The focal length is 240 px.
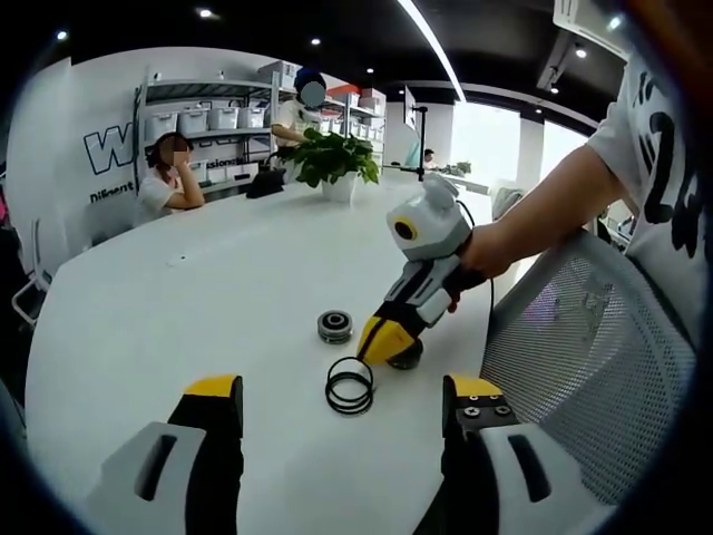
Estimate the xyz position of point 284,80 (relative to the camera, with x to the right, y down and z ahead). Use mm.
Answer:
(-791, -2229, 2002)

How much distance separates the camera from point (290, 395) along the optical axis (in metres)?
0.199

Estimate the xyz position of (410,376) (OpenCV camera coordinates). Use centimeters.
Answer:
(6.1, 11.0, 22.6)

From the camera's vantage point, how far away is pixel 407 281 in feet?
0.842

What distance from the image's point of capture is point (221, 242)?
52.6cm

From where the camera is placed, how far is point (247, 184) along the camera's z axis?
91.98 inches

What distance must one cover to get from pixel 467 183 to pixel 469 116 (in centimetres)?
219.9

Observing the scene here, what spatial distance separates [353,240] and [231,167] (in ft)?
7.866

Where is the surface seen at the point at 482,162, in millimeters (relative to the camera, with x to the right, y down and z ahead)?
(2900, -2424, 4241)

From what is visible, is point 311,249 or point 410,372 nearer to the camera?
point 410,372

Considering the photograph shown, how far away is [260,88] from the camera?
188.4cm

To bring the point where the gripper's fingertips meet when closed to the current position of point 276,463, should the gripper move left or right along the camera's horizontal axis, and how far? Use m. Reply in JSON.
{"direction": "left", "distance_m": 0.064}

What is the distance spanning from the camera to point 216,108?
1.526 m

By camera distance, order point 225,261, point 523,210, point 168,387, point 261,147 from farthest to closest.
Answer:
point 261,147
point 225,261
point 523,210
point 168,387

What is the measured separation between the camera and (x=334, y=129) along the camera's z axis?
317.8 centimetres

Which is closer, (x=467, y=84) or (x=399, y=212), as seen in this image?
(x=399, y=212)

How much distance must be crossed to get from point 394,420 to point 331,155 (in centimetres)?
84.2

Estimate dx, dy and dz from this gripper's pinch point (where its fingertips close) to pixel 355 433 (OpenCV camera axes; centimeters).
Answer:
(0.0, 8.1, 5.3)

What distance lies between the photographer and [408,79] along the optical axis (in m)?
3.614

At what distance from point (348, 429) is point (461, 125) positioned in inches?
229.89

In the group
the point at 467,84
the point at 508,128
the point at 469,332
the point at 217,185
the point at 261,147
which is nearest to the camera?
the point at 469,332

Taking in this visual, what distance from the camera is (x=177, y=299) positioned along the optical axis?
1.025 ft

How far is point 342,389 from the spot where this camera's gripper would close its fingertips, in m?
0.110

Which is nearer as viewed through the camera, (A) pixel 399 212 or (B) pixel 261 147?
(A) pixel 399 212

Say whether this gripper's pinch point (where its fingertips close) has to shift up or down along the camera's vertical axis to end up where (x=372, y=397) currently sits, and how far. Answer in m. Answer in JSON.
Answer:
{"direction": "down", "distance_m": 0.061}

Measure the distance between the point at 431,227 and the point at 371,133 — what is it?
4563mm

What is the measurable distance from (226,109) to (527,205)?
245.4cm
